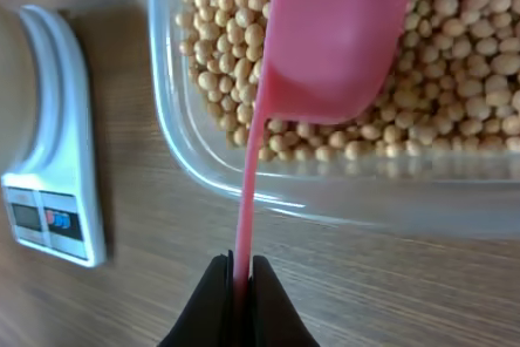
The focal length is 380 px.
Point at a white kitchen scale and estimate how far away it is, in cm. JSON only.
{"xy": [50, 198], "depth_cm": 32.1}
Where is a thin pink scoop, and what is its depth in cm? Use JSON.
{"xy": [334, 31], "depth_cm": 10.0}
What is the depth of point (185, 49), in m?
0.143
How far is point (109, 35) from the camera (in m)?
0.290
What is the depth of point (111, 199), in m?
0.301
